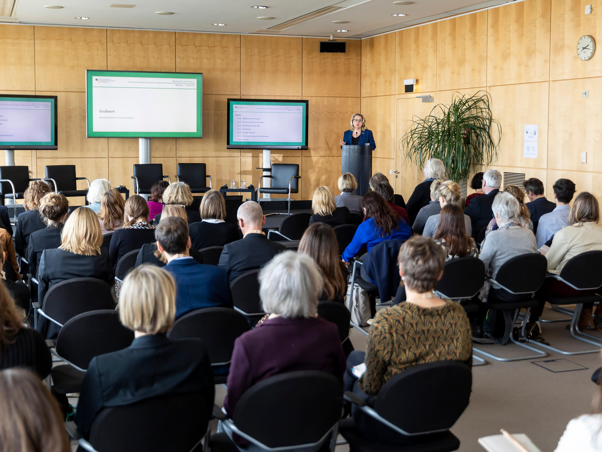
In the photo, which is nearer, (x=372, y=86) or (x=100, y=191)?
(x=100, y=191)

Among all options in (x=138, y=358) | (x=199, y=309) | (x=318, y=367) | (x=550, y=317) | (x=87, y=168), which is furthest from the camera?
(x=87, y=168)

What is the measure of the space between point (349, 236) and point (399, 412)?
12.2ft

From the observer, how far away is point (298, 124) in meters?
11.8

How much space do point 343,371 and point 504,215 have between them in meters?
2.69

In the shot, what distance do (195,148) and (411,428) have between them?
10154 millimetres

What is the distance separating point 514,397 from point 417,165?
7.41m

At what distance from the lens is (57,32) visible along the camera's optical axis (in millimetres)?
10628

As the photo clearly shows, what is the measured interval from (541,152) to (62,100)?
8.08 meters

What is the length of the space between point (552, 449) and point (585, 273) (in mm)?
1790

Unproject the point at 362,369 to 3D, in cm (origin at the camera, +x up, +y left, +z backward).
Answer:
(-59, -25, -249)

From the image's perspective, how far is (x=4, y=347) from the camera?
1991mm

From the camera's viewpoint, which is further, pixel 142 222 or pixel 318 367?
pixel 142 222

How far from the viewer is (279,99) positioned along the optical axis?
12.0 metres

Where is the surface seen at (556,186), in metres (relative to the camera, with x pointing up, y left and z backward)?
(0.36, -2.33, -5.57)

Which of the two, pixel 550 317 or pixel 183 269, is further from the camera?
pixel 550 317

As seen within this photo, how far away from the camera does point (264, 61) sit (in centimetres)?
1194

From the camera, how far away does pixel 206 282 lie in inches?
122

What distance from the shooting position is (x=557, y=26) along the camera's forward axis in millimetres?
7873

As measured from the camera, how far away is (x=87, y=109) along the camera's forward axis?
10.6 m

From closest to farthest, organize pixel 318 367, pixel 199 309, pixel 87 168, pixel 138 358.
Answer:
pixel 138 358, pixel 318 367, pixel 199 309, pixel 87 168

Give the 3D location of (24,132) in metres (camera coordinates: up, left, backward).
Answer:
(1.58, 4.69, -10.21)

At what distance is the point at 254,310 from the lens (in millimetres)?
3755
